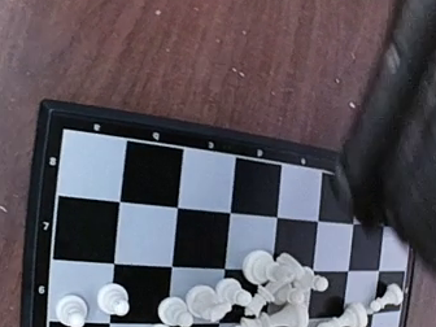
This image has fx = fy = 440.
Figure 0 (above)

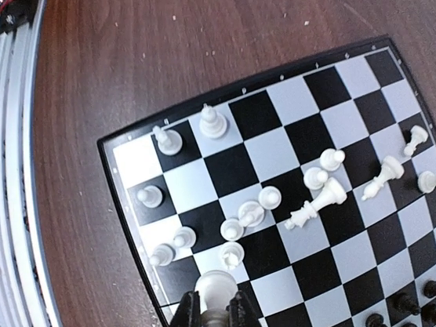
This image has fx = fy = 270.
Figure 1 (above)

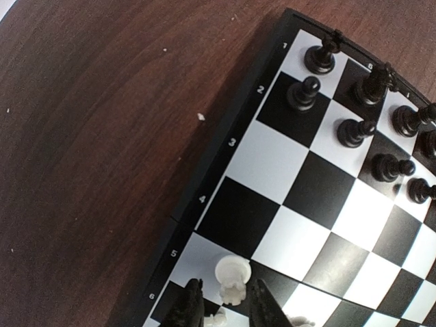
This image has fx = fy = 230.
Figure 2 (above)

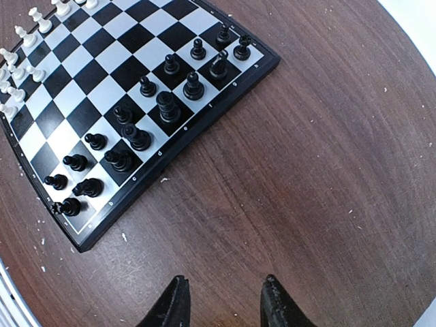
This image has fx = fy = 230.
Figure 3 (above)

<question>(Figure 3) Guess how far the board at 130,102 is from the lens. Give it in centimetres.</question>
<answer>Around 20.1 centimetres.</answer>
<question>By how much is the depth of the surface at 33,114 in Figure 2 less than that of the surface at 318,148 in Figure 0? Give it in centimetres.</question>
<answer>13.5 centimetres.</answer>
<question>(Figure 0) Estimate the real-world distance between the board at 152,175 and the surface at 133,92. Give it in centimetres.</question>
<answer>Around 5.0 centimetres.</answer>
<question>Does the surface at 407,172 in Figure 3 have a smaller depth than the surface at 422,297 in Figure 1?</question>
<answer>No.</answer>
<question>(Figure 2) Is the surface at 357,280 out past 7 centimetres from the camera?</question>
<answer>Yes.</answer>
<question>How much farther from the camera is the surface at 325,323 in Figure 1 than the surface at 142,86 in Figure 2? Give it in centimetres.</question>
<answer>3.2 centimetres.</answer>
